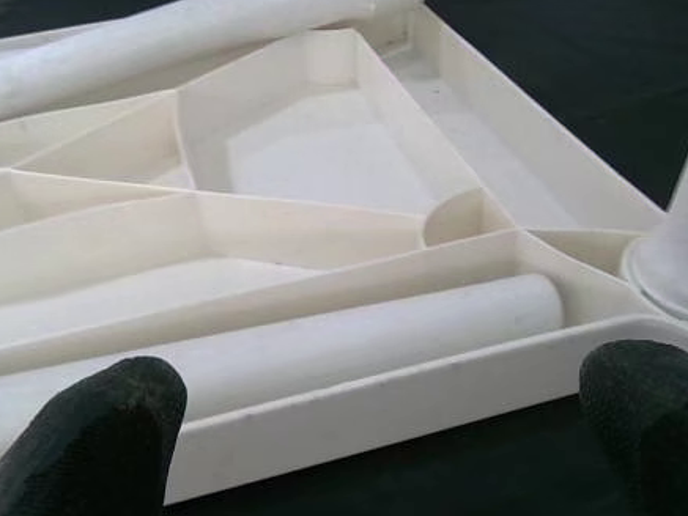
The z-distance from the camera to point (153, 416) is 8.5 centimetres.
Looking through the camera, point (282, 361) is about 18.8 centimetres away.
From the lens, point (178, 318) is about 20.5 centimetres away.
Along the camera's viewing axis, point (180, 334) is 20.5 centimetres out.
From where the picture was taken, point (375, 496) is about 17.7 centimetres away.
The photo places point (473, 397) at a depth of 18.8 centimetres.
The distance between the camera and point (414, 301) comes out to 20.7 centimetres.
